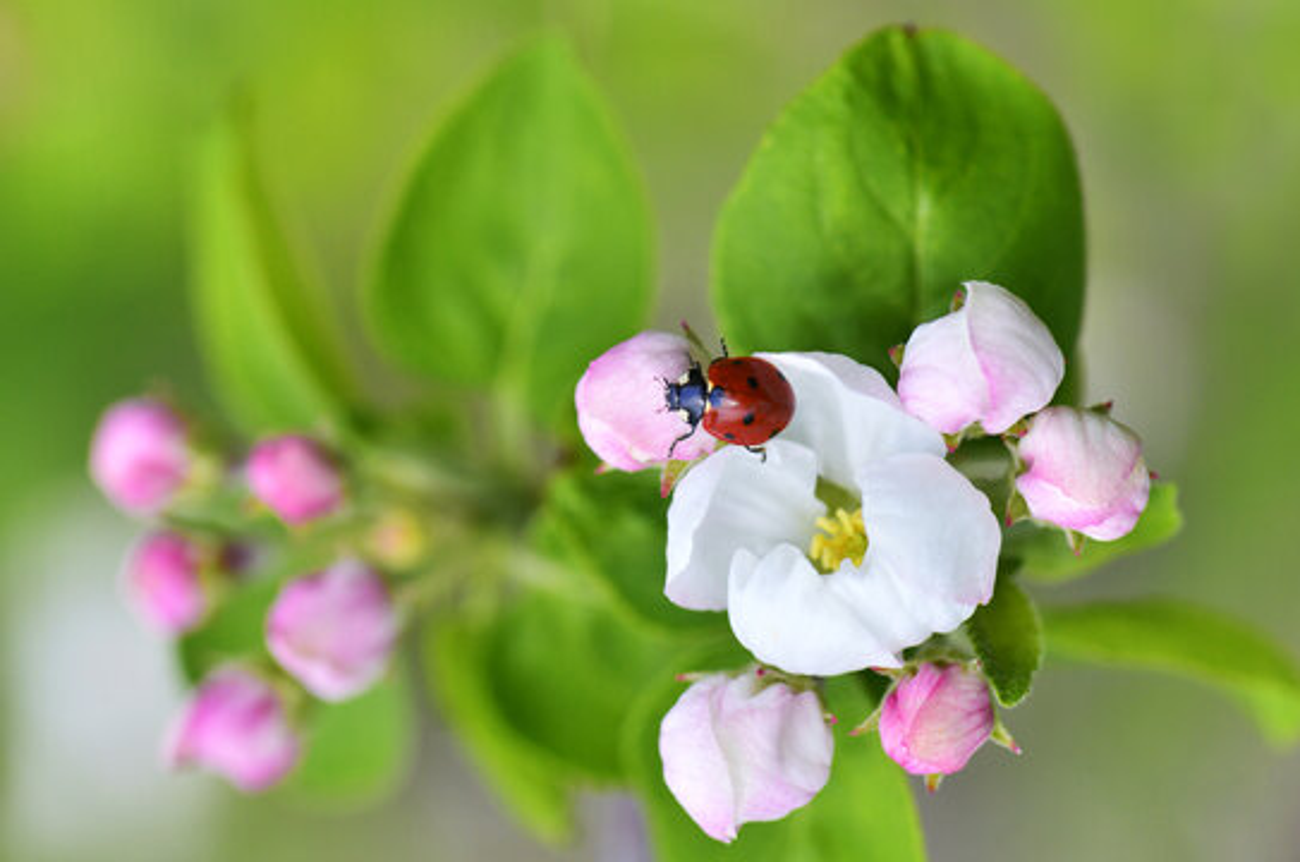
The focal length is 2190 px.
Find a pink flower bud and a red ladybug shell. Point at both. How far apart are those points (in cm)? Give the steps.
Pink flower bud: at (743, 750), depth ~ 14.5 cm
Red ladybug shell: at (748, 401), depth ~ 14.3 cm
Gap in the image plane ~ 2.3 cm
Depth gap = 14.5 - 14.3 = 0.2 cm
Total distance = sqrt(gap in the image plane**2 + depth gap**2) = sqrt(2.3**2 + 0.2**2) = 2.3 cm
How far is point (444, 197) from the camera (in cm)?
19.5
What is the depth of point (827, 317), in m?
0.16
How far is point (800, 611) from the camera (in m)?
0.14
